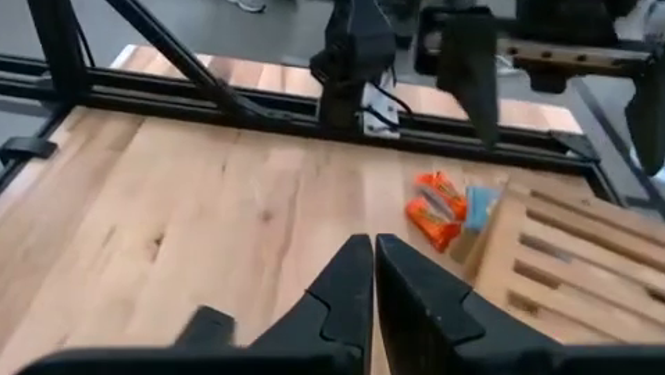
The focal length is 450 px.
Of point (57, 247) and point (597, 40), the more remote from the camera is point (57, 247).
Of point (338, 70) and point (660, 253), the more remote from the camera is point (338, 70).
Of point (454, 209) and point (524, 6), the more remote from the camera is point (454, 209).
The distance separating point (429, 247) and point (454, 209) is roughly 6.6 cm.
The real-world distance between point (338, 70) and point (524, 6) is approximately 30.0 cm.
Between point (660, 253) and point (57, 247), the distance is 51.8 cm.
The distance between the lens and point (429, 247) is 51.2 cm.
